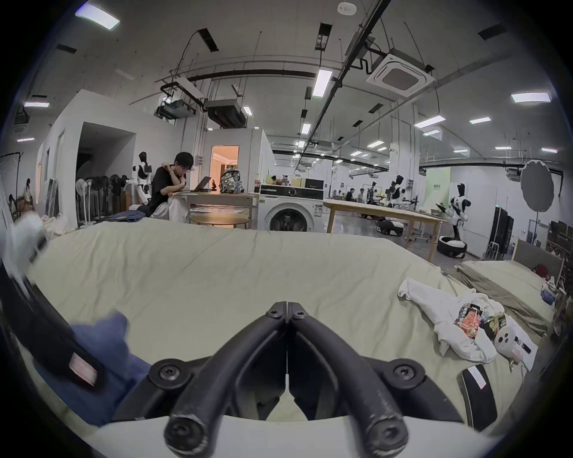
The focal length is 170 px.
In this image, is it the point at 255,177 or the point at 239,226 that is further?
the point at 255,177

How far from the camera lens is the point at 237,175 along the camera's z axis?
5.581ft

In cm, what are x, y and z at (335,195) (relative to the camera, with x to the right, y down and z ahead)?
(239.1, -163.4, 793.5)

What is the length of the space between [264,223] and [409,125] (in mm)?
7308

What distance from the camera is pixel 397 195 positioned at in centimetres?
362.3

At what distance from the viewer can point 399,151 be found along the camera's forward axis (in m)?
5.152

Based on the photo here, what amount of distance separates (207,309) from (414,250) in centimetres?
375.1

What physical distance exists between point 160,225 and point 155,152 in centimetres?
525.9

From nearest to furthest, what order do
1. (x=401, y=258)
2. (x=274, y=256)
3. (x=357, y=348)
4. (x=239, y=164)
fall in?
1. (x=357, y=348)
2. (x=274, y=256)
3. (x=401, y=258)
4. (x=239, y=164)

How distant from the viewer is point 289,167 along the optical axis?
8267 millimetres

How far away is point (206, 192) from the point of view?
64.75 inches

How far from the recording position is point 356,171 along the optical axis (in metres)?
7.601

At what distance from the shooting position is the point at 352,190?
7460 mm

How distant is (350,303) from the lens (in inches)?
14.76

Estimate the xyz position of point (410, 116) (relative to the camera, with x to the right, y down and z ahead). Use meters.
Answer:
(5.024, -4.550, 4.639)

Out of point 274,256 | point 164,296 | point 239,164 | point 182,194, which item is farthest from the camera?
point 239,164

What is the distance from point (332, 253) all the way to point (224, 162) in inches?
287.13

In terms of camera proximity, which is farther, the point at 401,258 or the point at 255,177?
the point at 255,177

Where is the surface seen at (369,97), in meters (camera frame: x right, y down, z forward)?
(3.445, -5.433, 5.090)

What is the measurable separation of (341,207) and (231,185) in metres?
1.125

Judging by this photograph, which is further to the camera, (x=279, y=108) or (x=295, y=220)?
(x=279, y=108)

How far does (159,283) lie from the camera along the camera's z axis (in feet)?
1.169

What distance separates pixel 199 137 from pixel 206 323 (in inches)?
274.50
